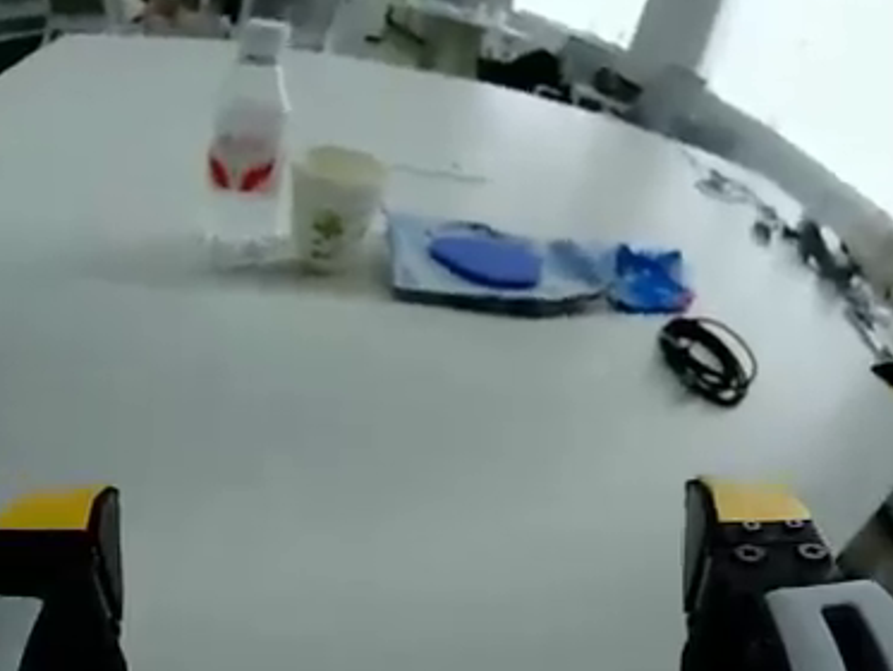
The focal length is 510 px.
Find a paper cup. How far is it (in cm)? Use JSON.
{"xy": [333, 180], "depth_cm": 34.2}
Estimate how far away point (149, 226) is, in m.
0.383
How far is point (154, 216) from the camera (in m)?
0.396
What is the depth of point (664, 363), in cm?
40.2
